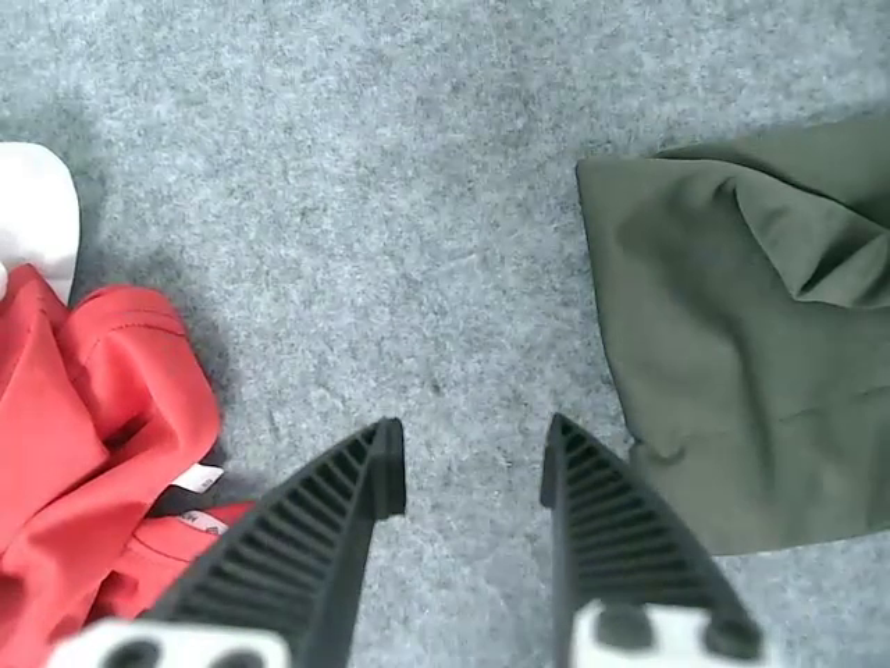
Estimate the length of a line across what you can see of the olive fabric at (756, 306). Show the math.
True size ≈ 16.8 cm
Edges: (732, 142), (792, 544)
Size in the image = √((792 - 732)² + (544 - 142)²) = 406 px
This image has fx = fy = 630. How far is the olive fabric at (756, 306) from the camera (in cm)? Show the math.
Depth = focal length · true size / size in the image = 630 · 16.8 / 406 = 26.1 cm
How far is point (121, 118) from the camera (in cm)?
26.2
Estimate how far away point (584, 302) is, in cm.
26.0
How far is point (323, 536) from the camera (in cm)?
9.7
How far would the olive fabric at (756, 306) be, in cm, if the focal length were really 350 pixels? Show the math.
Depth = focal length · true size / size in the image = 350 · 16.8 / 406 = 14.5 cm
